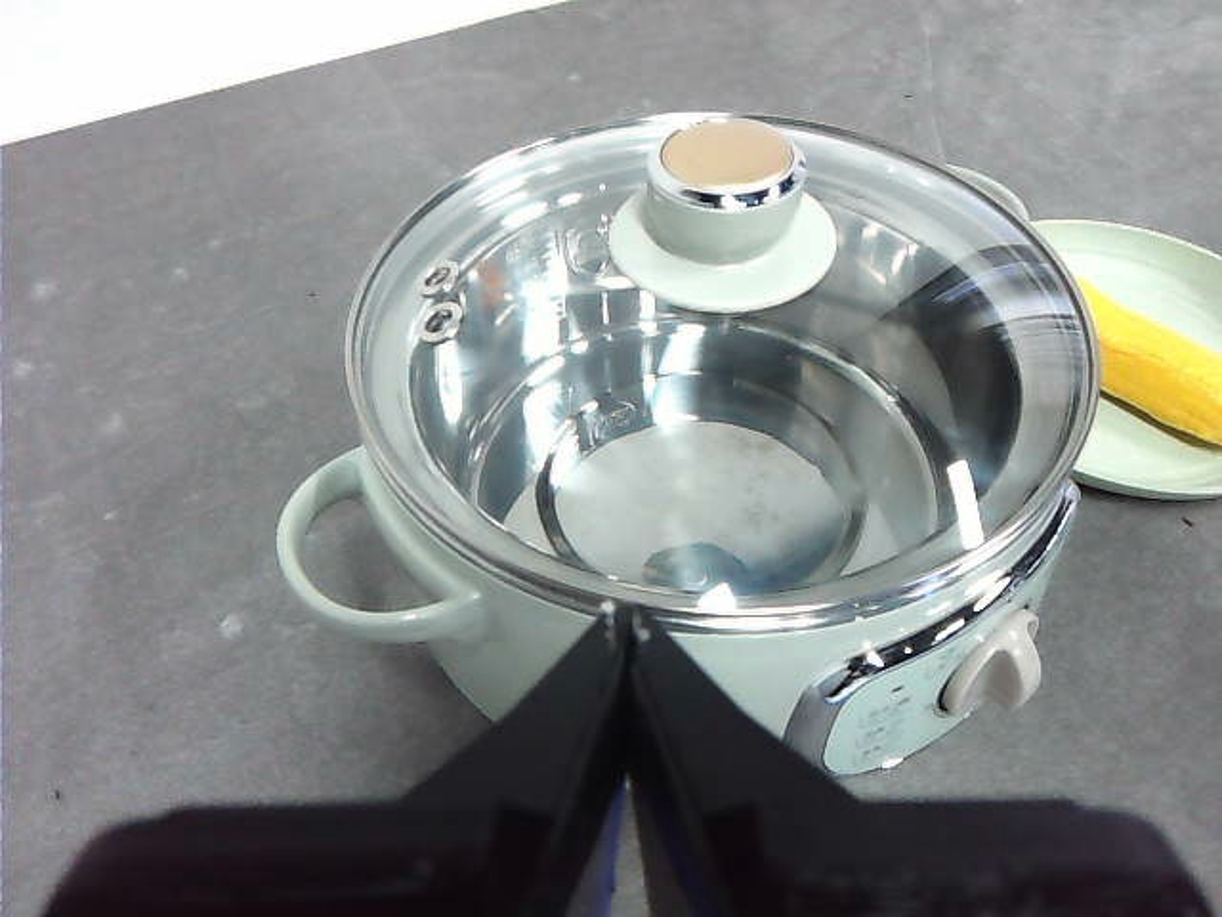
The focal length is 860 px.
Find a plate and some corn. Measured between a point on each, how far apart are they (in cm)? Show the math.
Plate: at (1159, 276), depth ≈ 49.8 cm
Corn: at (1156, 367), depth ≈ 41.8 cm
Offset across the image ≈ 8.0 cm
Depth offset = 49.8 − 41.8 = 8.0 cm
Total distance = √(offset across the image² + depth offset²) = √(8.0² + 8.0²) = 11.3 cm
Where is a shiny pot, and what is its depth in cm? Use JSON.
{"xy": [745, 381], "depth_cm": 38.6}
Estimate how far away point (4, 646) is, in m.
0.37
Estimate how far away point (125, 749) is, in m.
0.34
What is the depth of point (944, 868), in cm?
5.2
